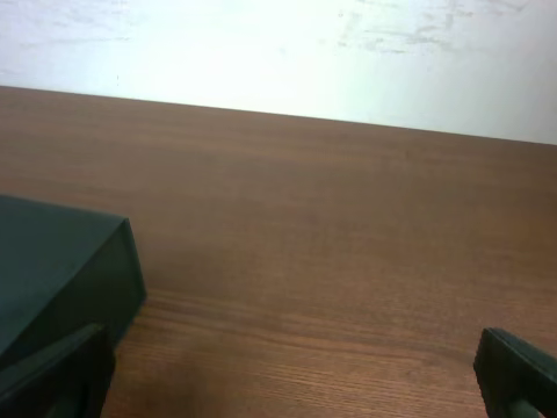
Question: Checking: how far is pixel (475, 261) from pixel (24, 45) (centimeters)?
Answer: About 71.2 cm.

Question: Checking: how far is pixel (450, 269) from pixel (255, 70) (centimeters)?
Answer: About 40.5 cm.

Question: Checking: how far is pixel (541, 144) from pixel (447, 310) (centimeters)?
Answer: About 42.8 cm.

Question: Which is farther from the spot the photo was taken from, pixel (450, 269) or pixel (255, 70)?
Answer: Pixel (255, 70).

